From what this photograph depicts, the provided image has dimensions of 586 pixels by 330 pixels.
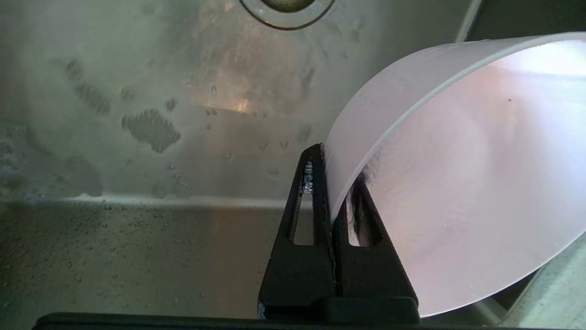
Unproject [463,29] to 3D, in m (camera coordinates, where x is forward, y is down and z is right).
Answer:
(0.328, -0.155, 0.188)

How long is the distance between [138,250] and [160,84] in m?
0.156

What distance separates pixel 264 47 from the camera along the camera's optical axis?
0.295 meters

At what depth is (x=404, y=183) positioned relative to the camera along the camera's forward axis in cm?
17.0

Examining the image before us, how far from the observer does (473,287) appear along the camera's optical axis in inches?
6.35

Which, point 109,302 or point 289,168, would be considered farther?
point 289,168

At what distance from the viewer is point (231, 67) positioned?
0.290 meters

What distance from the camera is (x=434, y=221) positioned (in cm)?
17.7

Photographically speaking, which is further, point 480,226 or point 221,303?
point 221,303

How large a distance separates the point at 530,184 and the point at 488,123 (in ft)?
0.130

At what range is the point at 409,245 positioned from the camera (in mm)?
176

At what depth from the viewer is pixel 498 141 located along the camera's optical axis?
158 millimetres

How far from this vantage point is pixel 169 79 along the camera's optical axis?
0.277 m

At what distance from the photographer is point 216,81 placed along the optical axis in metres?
0.290

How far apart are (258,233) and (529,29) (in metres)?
0.332

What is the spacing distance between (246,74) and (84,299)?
0.783ft

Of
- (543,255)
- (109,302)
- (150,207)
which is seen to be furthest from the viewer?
(150,207)

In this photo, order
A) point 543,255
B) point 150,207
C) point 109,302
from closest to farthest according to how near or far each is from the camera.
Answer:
1. point 543,255
2. point 109,302
3. point 150,207

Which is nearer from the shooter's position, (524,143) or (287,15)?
(524,143)

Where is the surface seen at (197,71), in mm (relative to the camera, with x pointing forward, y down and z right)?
(280, -92, -91)

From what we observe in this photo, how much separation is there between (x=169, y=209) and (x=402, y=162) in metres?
0.258

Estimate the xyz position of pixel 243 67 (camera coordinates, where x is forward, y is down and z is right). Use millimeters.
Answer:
(295, -100, -50)

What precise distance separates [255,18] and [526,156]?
0.243m
